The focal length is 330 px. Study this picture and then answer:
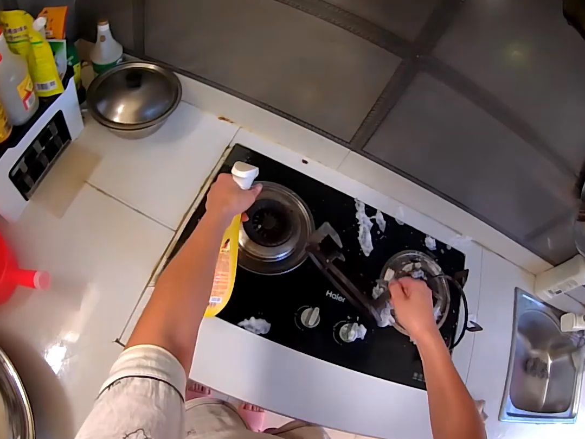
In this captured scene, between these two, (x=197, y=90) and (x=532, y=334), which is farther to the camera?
(x=532, y=334)

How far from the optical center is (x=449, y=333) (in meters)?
0.737

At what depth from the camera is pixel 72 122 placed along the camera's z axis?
631mm

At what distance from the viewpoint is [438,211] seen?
904 millimetres

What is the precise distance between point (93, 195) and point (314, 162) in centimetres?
54.8

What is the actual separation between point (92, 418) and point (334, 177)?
2.435ft

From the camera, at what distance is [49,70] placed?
461 mm

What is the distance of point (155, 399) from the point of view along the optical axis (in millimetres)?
218

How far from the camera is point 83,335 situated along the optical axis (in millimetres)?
516

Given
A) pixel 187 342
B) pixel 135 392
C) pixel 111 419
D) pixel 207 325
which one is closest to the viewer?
pixel 111 419

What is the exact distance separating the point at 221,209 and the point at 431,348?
0.344 m

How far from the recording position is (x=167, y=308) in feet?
0.980

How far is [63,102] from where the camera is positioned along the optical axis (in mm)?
552

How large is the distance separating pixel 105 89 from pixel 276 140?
455 millimetres

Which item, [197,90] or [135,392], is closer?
[135,392]

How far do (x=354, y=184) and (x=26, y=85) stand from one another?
78.8 centimetres

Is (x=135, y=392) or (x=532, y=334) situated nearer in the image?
(x=135, y=392)

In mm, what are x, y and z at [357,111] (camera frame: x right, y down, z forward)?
(143, -231, 686)

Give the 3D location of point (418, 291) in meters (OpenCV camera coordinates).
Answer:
(0.186, 0.107, 0.458)

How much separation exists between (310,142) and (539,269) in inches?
36.67

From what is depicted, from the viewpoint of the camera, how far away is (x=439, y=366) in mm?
383

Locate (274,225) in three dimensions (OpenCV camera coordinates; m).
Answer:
(-0.038, 0.012, 0.710)

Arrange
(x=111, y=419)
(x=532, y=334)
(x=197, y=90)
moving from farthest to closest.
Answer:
(x=532, y=334)
(x=197, y=90)
(x=111, y=419)
